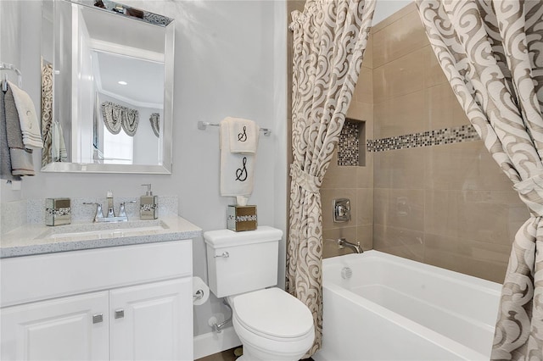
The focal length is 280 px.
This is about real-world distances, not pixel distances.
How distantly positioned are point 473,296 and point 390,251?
2.33 feet

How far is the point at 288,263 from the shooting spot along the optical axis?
78.0 inches

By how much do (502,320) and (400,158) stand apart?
63.2 inches

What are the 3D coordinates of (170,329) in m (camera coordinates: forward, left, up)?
(1.28, 0.46, -0.67)

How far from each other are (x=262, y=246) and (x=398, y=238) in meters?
1.18

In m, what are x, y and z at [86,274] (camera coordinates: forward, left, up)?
(1.11, 0.73, -0.37)

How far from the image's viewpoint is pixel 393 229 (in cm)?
234

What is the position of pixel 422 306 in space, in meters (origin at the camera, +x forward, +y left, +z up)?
(1.92, -1.03, -0.86)

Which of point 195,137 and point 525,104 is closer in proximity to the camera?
point 525,104

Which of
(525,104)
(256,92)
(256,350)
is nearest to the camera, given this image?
(525,104)

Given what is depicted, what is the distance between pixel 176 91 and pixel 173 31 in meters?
0.37

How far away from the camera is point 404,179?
2.27 meters

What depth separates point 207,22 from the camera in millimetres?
1926

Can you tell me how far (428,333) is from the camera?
120 centimetres

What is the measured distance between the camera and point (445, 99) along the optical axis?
77.8 inches

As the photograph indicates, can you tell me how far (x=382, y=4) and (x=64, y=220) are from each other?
2.83m

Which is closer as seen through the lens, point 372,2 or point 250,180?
point 372,2

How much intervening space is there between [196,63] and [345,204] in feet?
5.14

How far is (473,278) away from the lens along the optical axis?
1.77 meters

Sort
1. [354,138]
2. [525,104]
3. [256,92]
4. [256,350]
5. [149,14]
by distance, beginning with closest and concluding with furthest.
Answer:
[525,104] → [256,350] → [149,14] → [256,92] → [354,138]

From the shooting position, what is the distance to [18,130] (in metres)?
1.16

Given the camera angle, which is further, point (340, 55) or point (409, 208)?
point (409, 208)

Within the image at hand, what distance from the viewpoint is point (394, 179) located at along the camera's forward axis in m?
2.35
